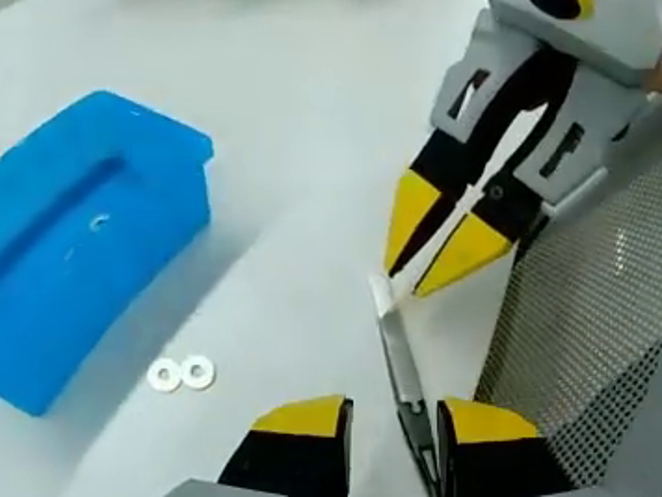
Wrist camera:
Which of the two, the surface at (328,47) or the surface at (134,339), is further from the camera?
Options: the surface at (134,339) | the surface at (328,47)
=> the surface at (328,47)
When you look at this picture and think about how far things are from the camera, which would you say is nearer, the surface at (138,43) or the surface at (443,192)?
Options: the surface at (443,192) | the surface at (138,43)
=> the surface at (443,192)
What's the depth of the surface at (82,283) in this frame?
Options: 24.1 cm | 14.3 cm
=> 14.3 cm
Calculate the distance from the surface at (443,192) to the surface at (82,283).
Options: 16.0 cm | 10.2 cm
=> 16.0 cm
What depth does the camera see the surface at (201,237) at?
Options: 38.1 cm | 21.5 cm | 67.6 cm
=> 21.5 cm
What is the true 3D distance from the surface at (201,237) to the surface at (328,47)?
Options: 59.4 cm | 28.9 cm | 122.2 cm
=> 28.9 cm
does the surface at (547,341) sit further than 10 cm away from the lens
Options: No | Yes
=> Yes
